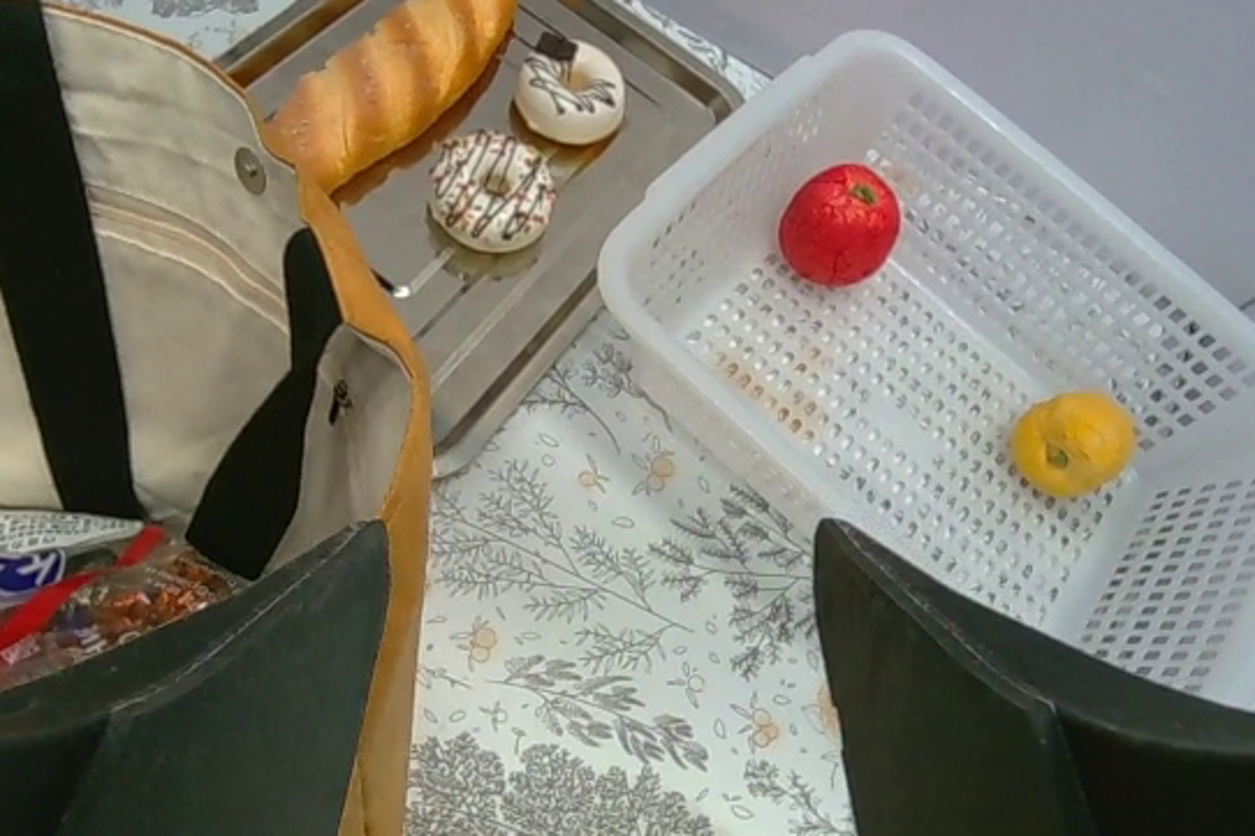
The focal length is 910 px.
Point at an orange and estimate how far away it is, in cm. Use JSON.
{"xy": [1073, 438], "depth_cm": 49.1}
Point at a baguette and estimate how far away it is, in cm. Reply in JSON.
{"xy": [394, 72], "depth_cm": 50.3}
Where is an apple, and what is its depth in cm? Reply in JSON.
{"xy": [839, 225], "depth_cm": 50.2}
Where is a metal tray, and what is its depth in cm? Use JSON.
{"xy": [540, 327], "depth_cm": 50.4}
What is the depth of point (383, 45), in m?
0.51
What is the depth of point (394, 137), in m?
0.51
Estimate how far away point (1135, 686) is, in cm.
8.2
